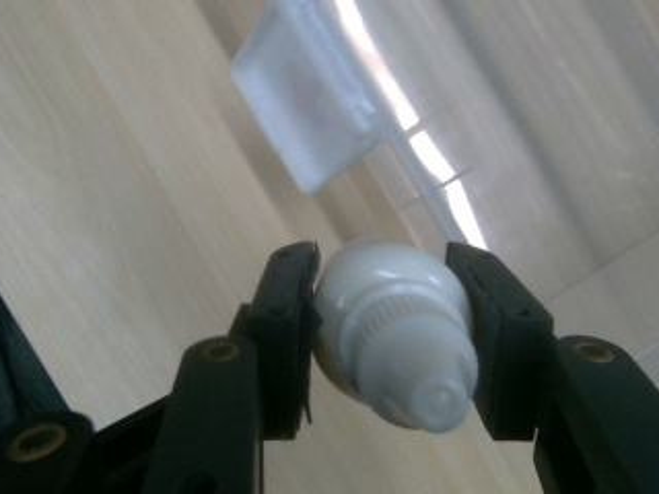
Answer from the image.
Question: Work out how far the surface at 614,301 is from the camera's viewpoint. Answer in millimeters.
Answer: 258 millimeters

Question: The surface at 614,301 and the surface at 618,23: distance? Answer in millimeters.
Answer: 162 millimeters

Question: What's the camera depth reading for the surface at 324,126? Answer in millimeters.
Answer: 185 millimeters

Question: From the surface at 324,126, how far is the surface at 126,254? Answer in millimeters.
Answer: 141 millimeters

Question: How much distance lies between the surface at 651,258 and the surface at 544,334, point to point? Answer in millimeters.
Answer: 242 millimeters

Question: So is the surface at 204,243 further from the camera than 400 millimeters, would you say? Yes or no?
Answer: no

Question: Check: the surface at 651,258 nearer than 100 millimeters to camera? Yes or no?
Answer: no

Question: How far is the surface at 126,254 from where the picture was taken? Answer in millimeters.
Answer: 252 millimeters

